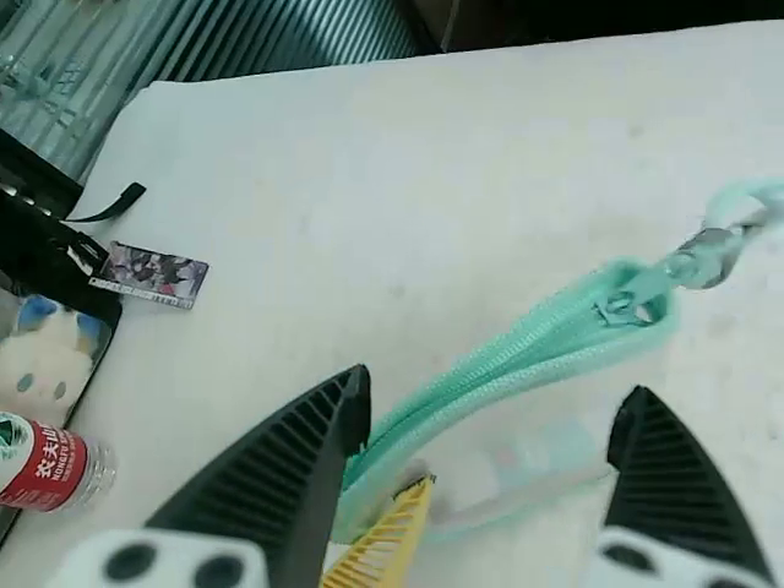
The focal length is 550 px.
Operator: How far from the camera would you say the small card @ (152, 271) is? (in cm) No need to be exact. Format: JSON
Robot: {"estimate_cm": 55}
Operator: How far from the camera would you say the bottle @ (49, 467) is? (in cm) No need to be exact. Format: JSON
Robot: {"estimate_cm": 42}
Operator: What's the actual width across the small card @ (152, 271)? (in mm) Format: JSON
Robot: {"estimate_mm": 49}
